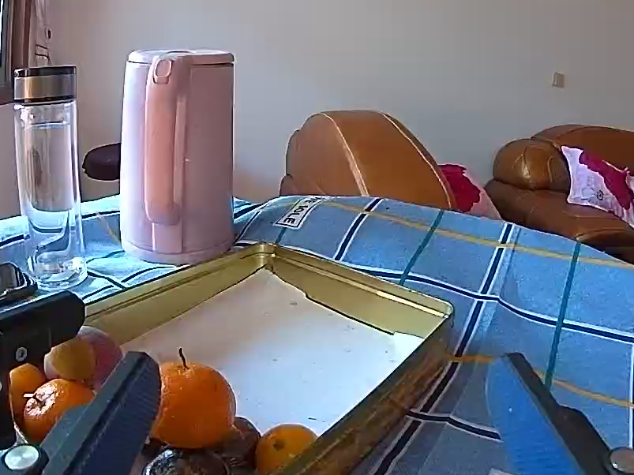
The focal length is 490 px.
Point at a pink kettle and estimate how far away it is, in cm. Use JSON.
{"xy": [178, 158], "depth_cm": 46.3}
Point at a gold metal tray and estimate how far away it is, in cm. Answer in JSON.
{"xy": [395, 304], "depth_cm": 38.6}
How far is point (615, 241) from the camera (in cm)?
196.3
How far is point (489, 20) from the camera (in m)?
2.517
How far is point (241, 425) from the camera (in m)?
0.245
